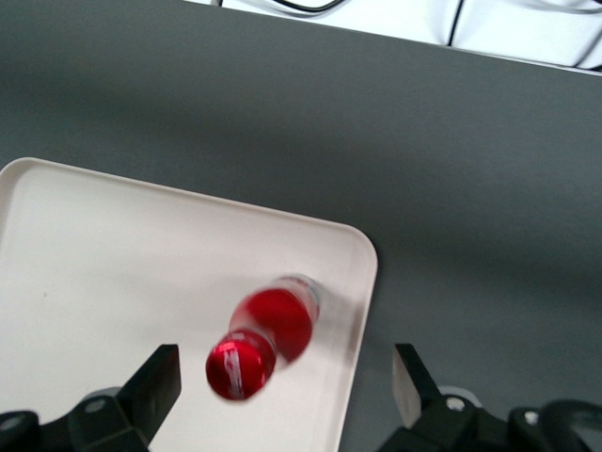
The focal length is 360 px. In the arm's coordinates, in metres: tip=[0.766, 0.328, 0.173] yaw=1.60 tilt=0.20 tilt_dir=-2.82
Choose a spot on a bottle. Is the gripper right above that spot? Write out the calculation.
Bottle: pixel (268, 340)
Spot straight below the gripper: (296, 321)
Offset right in the image ~ -0.009 m
Offset up in the image ~ 0.001 m
Image right, in the arm's axes = (cos(yaw), sin(yaw)) = (cos(1.60), sin(1.60)) = (-0.029, 1.000)
Image up, in the arm's axes = (-sin(yaw), cos(yaw)) = (-1.000, -0.029)
Move = offset right * image right + offset up * image up = -0.009 * (-0.029, 1.000) + 0.001 * (-1.000, -0.029) = (-0.001, -0.009) m
Goal = tip + move = (0.766, 0.328) + (-0.001, -0.009) = (0.765, 0.319) m
Distance to move = sqrt((-0.001)**2 + (-0.009)**2) = 0.009 m
Lined up (within 0.02 m)? 0.009 < 0.02, so yes
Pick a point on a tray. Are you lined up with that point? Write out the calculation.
Tray: pixel (123, 255)
Spot straight below the gripper: (296, 321)
Offset right in the image ~ -0.179 m
Offset up in the image ~ 0.042 m
Image right, in the arm's axes = (cos(yaw), sin(yaw)) = (cos(1.60), sin(1.60)) = (-0.029, 1.000)
Image up, in the arm's axes = (-sin(yaw), cos(yaw)) = (-1.000, -0.029)
Move = offset right * image right + offset up * image up = -0.179 * (-0.029, 1.000) + 0.042 * (-1.000, -0.029) = (-0.037, -0.180) m
Goal = tip + move = (0.766, 0.328) + (-0.037, -0.180) = (0.729, 0.148) m
Distance to move = sqrt((-0.037)**2 + (-0.180)**2) = 0.184 m
Lined up (within 0.02 m)? 0.184 >= 0.02, so no
